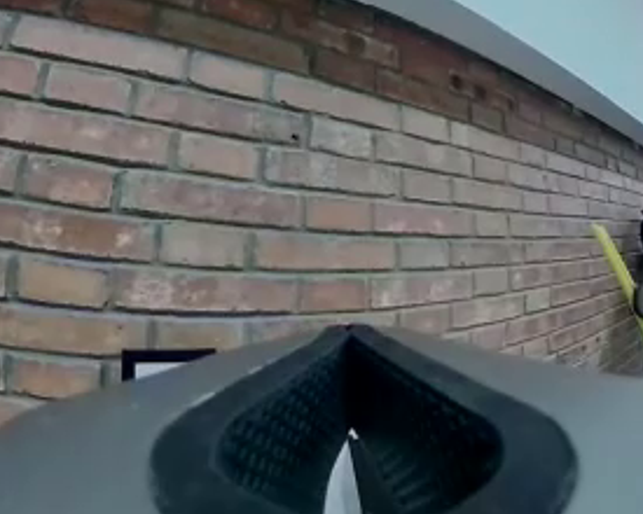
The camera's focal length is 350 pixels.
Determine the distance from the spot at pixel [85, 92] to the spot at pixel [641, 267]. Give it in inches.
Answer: I get 68.9 inches.
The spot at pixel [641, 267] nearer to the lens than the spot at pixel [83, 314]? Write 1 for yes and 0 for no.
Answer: 0
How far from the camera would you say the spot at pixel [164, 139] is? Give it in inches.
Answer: I'd say 16.1 inches.
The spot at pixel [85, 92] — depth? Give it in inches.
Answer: Somewhere near 14.1 inches.
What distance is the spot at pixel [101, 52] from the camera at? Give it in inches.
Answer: The camera is 14.0 inches from the spot at pixel [101, 52].
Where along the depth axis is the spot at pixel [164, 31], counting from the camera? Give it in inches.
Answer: 15.1 inches, roughly.
